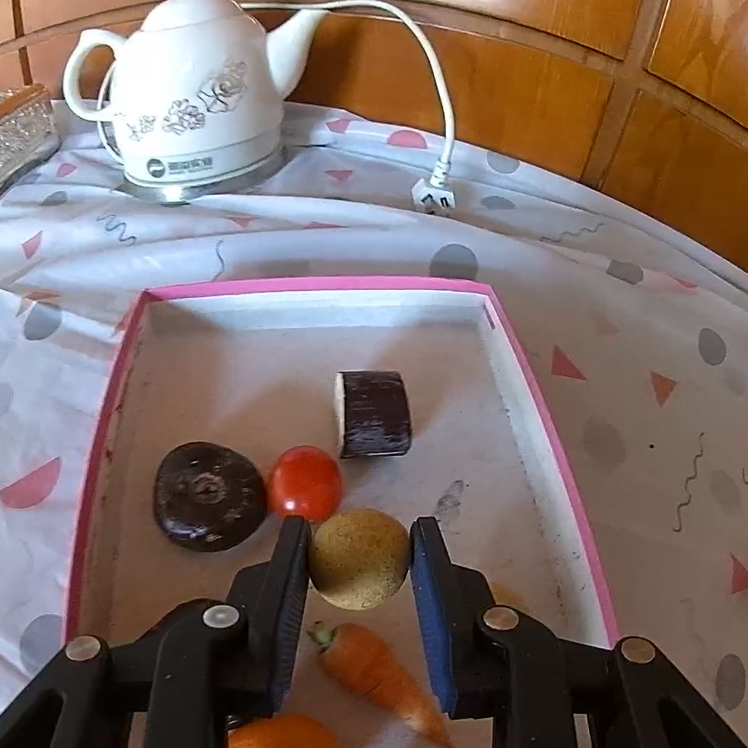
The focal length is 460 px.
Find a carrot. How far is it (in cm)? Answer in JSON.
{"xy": [354, 654], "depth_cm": 13.5}
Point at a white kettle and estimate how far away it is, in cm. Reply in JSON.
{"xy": [201, 81], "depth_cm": 25.7}
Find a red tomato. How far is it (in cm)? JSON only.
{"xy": [305, 486], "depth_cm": 16.6}
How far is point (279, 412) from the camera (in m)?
0.21
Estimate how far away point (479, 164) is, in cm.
36.7
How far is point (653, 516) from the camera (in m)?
0.20
